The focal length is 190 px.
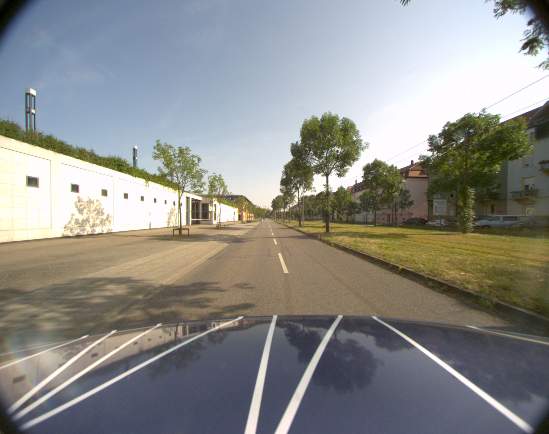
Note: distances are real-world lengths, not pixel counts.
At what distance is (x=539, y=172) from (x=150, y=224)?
5056 cm

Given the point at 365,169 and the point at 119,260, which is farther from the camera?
the point at 365,169

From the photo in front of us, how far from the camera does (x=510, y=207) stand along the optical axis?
29.1 m

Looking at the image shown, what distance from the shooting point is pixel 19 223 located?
1045 cm

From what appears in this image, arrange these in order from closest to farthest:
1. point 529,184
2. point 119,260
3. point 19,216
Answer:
point 119,260 → point 19,216 → point 529,184

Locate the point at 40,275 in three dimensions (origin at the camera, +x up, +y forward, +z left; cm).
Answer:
(-161, 549, 669)

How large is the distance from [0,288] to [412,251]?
12780 mm

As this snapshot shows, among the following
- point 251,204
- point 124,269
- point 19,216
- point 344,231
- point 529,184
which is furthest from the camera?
point 251,204

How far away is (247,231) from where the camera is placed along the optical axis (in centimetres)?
2382

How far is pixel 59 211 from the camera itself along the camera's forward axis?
12401mm

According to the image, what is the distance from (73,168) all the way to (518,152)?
96.9 ft

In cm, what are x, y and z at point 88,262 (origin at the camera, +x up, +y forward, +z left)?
(-159, 711, 692)

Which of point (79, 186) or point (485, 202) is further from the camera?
point (485, 202)

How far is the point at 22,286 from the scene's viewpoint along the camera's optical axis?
15.2 feet

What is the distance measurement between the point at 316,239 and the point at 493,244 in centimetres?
967

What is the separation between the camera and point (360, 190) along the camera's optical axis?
7551 centimetres

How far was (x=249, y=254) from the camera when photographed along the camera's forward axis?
895cm

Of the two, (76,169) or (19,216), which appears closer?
(19,216)

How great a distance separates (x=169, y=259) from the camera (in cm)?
787

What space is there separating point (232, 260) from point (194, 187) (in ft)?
28.3

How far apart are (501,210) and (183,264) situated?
43068 mm

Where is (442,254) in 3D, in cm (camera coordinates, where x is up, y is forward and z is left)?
(-137, 749, -649)

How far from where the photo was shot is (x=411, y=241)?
38.2 ft
